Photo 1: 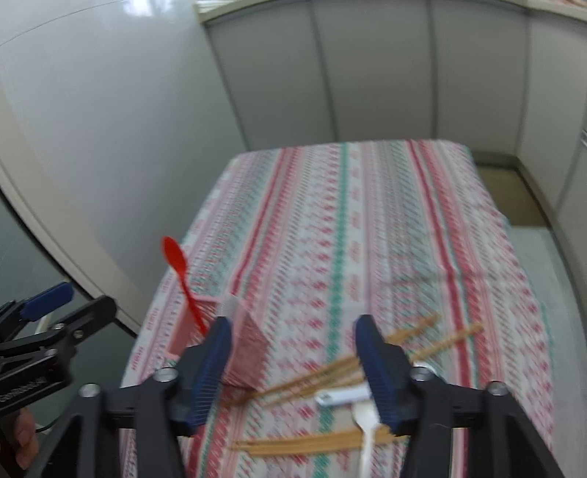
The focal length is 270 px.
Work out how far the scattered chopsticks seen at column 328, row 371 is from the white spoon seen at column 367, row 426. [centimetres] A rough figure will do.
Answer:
8 cm
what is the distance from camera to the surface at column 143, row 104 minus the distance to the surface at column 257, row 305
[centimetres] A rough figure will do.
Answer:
20 cm
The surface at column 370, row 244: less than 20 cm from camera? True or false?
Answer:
false
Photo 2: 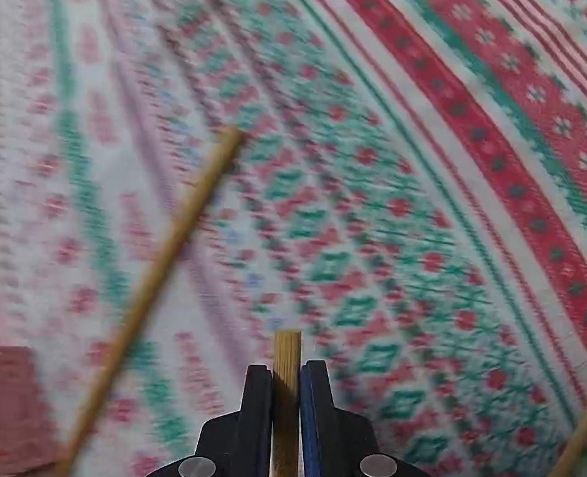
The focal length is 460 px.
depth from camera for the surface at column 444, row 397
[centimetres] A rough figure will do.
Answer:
14 cm
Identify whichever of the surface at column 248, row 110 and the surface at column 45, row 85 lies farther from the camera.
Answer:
the surface at column 45, row 85
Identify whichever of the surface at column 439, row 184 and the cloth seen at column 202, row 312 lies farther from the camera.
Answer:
the cloth seen at column 202, row 312
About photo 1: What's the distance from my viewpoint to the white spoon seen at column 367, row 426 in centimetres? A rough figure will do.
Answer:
24 cm
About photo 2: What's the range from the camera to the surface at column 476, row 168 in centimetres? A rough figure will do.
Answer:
15 cm
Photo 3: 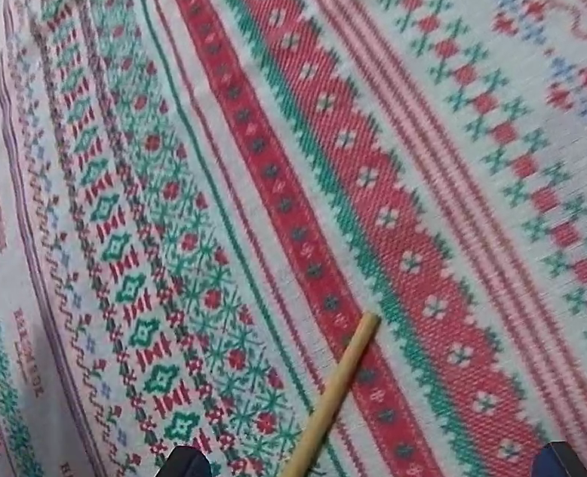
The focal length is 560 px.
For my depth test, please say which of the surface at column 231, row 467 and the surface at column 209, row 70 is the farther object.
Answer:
the surface at column 209, row 70
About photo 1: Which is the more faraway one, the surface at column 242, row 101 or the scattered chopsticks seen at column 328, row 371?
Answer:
the surface at column 242, row 101
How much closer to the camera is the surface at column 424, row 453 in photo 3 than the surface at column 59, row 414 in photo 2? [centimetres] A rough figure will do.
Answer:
6 cm
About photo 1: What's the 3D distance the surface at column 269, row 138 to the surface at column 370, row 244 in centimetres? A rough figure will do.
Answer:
86 cm
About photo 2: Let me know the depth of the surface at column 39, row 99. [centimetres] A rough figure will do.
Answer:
27 cm
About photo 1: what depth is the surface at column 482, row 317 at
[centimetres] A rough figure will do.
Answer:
29 cm
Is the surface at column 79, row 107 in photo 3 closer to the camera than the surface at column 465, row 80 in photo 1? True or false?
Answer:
true
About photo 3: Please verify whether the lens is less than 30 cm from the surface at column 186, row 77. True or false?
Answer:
true
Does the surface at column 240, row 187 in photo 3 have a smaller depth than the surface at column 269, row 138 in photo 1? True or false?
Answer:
true
